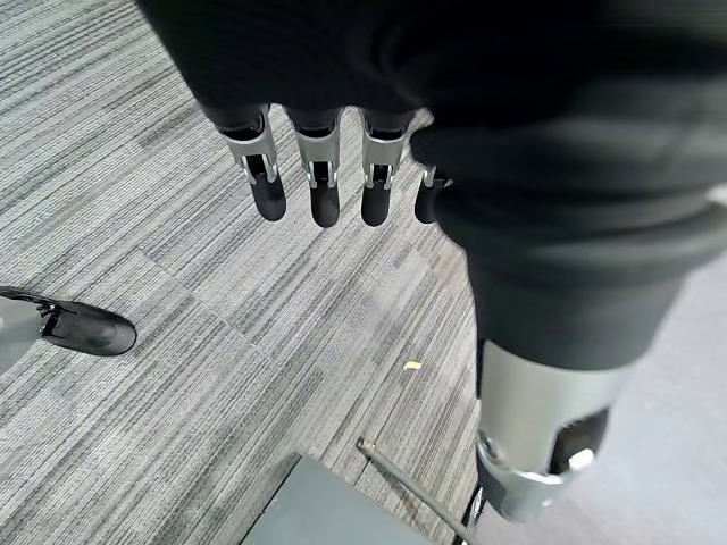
hey which is further back, the spot at pixel <553, 407> or the spot at pixel <259, 110> Answer: the spot at pixel <259, 110>
Which is nearer to us in this shot, the spot at pixel <318, 137> or the spot at pixel <51, 21>? Answer: the spot at pixel <318, 137>
What's the depth to the spot at pixel <343, 475>? In m, please. Answer: 0.726 meters
